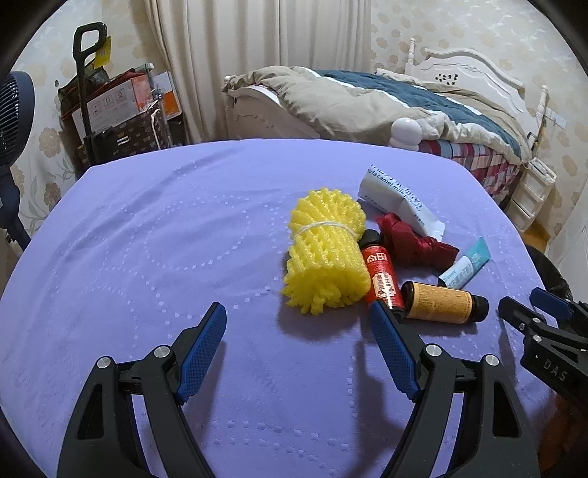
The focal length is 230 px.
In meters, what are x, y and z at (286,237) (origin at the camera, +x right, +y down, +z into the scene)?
(-0.008, -0.008, 0.184)

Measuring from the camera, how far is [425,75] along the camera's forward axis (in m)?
1.55

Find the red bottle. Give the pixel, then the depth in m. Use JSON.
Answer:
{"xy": [380, 274], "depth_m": 0.132}

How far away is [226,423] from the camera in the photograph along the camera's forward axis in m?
0.09

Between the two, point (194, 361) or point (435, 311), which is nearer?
point (194, 361)

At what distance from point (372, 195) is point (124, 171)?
0.39m

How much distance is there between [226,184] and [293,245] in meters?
0.15

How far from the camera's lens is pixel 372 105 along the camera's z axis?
416 mm

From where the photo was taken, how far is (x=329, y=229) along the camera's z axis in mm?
128

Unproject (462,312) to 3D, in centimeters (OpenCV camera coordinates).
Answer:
(10.8, 4.2, 11.3)

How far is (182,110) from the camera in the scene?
1.32 meters

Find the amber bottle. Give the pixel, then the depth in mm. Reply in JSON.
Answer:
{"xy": [443, 302], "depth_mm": 116}

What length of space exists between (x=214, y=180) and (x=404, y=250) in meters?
0.21

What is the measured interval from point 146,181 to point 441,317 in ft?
1.19

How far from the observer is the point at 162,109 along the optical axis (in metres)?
1.08

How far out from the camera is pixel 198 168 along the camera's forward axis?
26.8cm

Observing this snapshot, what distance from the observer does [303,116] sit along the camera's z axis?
0.49 m

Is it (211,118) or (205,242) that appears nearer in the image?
(205,242)

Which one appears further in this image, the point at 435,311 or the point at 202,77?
the point at 202,77
